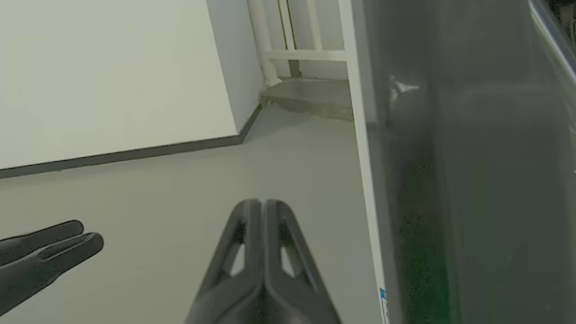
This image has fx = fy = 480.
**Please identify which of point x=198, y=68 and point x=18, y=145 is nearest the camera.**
Point x=198, y=68, I think.

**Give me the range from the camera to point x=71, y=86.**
192cm, roughly.

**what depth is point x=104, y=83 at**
About 190cm.

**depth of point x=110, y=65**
Maybe 186cm.

